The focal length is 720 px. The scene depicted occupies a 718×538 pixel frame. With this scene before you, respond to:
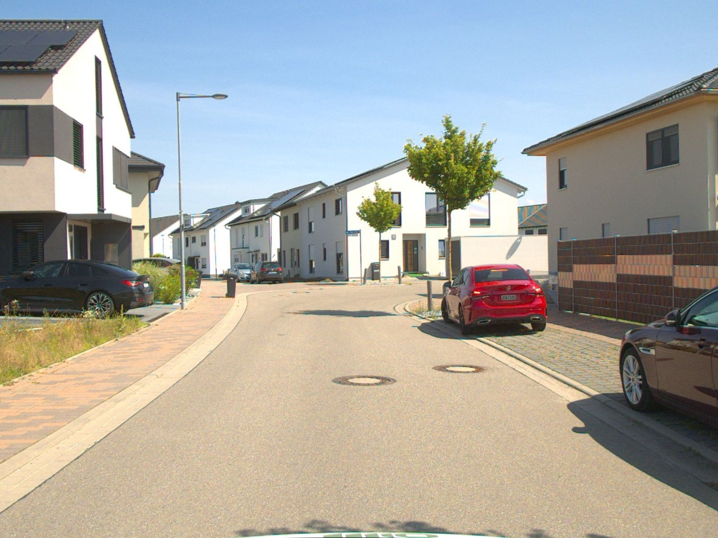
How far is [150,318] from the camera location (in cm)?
1863

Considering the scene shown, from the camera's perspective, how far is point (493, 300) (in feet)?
49.1

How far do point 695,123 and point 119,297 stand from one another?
1730 centimetres

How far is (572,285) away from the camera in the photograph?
19.6m

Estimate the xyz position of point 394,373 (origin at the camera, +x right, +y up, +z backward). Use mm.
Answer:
(491, -1394, -10127)

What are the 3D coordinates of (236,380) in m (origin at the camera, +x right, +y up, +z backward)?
(-1.62, -1.40, -9.52)

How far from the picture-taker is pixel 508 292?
15.0m

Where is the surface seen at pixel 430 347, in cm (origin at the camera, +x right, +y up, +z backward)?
(132, -139, -1349)

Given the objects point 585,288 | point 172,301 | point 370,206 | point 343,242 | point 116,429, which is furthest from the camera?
point 343,242

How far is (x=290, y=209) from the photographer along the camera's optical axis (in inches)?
2449

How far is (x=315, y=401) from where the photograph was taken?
26.9 ft

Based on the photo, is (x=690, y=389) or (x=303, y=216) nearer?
(x=690, y=389)

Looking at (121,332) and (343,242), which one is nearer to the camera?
(121,332)

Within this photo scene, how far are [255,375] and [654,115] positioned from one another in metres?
18.3

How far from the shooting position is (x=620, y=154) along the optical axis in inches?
1018

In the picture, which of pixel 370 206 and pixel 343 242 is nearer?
pixel 370 206

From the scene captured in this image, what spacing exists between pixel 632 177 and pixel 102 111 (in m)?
18.5

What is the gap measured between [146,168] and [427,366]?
28822 mm

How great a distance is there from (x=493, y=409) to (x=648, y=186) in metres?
18.8

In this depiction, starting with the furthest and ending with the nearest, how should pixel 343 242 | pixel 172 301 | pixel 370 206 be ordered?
pixel 343 242
pixel 370 206
pixel 172 301

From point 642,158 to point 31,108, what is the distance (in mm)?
19173

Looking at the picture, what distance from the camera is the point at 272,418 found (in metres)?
7.37

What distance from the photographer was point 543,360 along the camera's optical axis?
11.4 m
